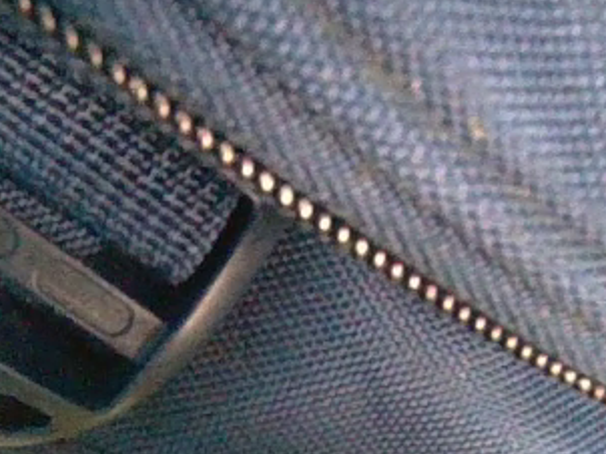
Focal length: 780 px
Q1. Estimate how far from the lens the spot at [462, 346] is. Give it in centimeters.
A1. I'd estimate 7.6 cm.

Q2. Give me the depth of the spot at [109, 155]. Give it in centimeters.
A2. Approximately 6.0 cm.

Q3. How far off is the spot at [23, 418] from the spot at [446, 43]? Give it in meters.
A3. The distance is about 0.047 m.

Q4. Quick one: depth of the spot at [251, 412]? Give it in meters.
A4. Depth: 0.078 m.

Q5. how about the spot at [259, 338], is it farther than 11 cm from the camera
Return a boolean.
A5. False

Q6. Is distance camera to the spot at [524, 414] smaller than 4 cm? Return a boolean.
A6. False

